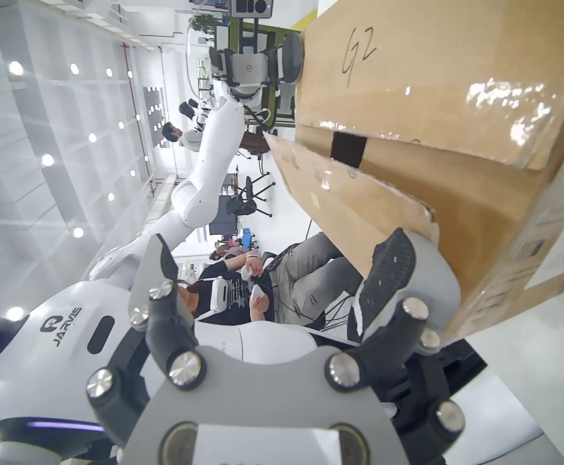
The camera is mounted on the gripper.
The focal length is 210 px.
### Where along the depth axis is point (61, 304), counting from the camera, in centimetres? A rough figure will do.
35 centimetres, roughly.

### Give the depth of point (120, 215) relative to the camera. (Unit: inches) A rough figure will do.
The camera is 211 inches from point (120, 215).

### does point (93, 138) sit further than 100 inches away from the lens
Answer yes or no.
yes

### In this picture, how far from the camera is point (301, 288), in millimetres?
994 millimetres, roughly.

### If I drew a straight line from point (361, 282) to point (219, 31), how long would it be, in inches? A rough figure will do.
It's about 77 inches.

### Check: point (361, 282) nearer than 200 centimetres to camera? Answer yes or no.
yes

